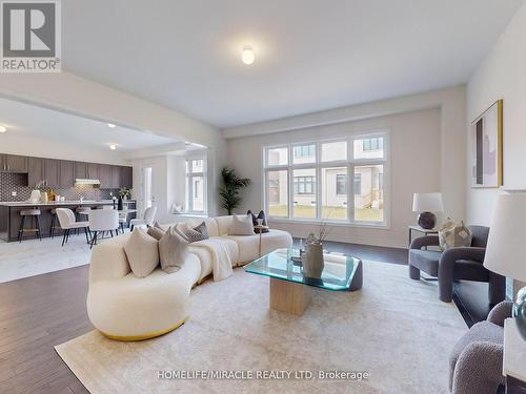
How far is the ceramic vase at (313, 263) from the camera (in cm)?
234.6
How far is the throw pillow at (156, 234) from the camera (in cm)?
251.4
